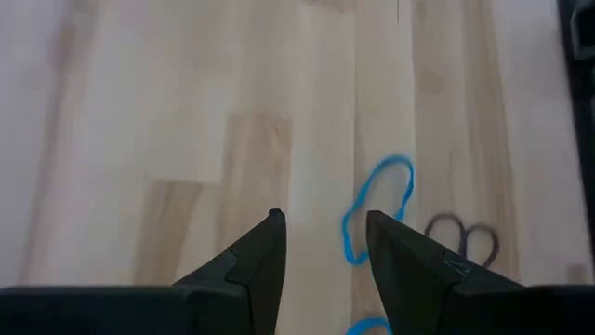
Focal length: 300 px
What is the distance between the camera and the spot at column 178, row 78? Approximately 20 cm.
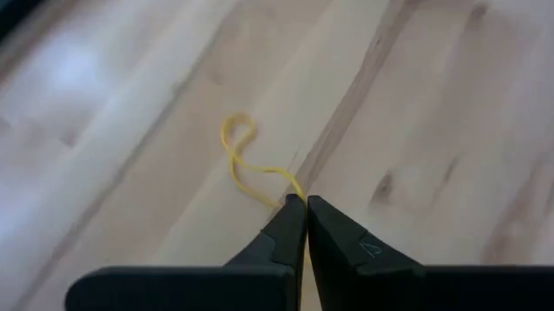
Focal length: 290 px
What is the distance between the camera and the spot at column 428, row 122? Approximately 17 cm.
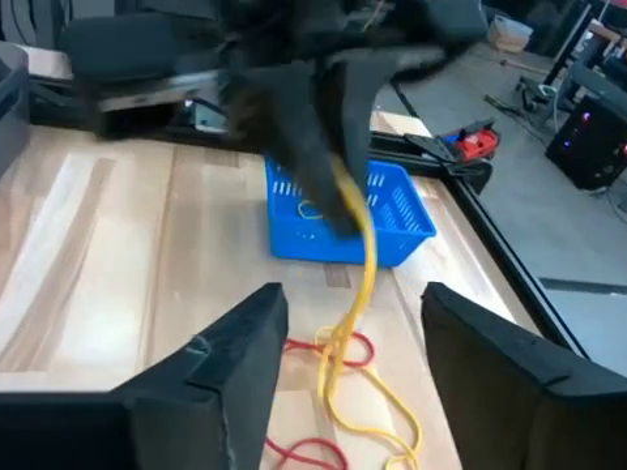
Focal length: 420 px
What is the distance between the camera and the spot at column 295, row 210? Approximately 45 cm.
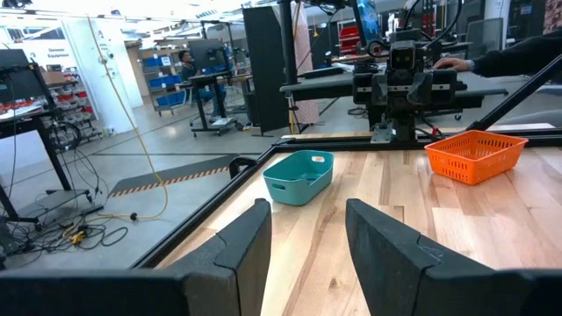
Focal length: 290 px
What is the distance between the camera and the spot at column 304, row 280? Approximately 37 cm.
